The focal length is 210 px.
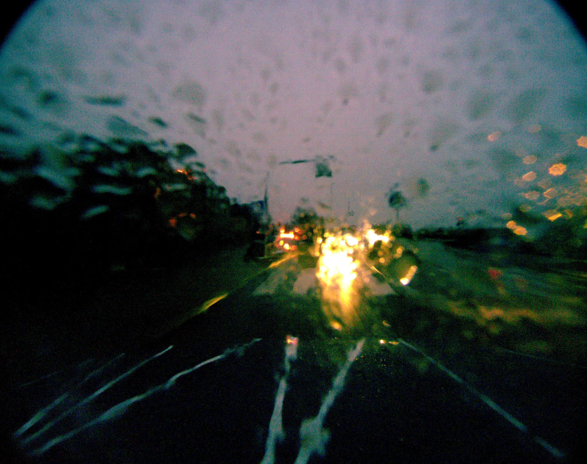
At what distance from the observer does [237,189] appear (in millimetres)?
11601

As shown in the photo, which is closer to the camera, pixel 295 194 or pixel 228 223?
pixel 295 194

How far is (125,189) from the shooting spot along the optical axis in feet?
63.4

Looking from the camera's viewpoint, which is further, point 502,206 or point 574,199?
point 502,206

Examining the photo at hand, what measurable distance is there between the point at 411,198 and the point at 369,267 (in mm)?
3687

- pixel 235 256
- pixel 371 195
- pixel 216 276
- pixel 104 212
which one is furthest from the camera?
pixel 104 212

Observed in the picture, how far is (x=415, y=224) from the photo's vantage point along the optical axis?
9.31 m

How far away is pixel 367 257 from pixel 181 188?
2064 cm

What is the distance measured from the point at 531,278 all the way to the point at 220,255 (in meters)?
15.2

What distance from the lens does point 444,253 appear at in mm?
4280

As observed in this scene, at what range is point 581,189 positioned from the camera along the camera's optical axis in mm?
3215

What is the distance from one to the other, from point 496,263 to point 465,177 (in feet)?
5.56

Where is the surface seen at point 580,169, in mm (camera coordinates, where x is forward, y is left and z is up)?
(3097, -4291, 977)

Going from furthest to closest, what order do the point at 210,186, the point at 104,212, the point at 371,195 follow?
the point at 210,186, the point at 104,212, the point at 371,195

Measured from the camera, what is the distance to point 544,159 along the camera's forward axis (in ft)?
11.4

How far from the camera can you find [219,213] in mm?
28783

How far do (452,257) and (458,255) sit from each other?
0.52ft

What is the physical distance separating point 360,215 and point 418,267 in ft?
11.1

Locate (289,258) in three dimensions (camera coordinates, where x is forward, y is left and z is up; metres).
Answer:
(13.53, 0.30, -1.59)

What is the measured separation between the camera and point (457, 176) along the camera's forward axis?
160 inches

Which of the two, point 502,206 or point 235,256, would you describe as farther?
point 502,206

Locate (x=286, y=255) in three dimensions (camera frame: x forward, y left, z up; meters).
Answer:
(14.36, 0.60, -1.50)

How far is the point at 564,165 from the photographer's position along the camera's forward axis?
123 inches
